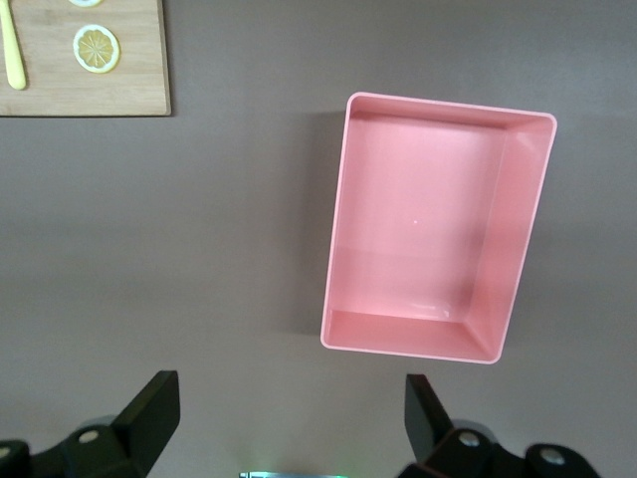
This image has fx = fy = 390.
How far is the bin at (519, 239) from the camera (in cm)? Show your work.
Actual size ≈ 25.8 cm
Edge pixels: (333, 219), (527, 241)
Apparent size = sqrt((527 - 333)^2 + (241 - 219)^2) = 195 px
Depth = focal length * actual size / apparent size = 390 * 25.8 / 195 = 51.6 cm
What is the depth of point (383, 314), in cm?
60.6
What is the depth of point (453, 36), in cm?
50.8
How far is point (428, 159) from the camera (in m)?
0.547
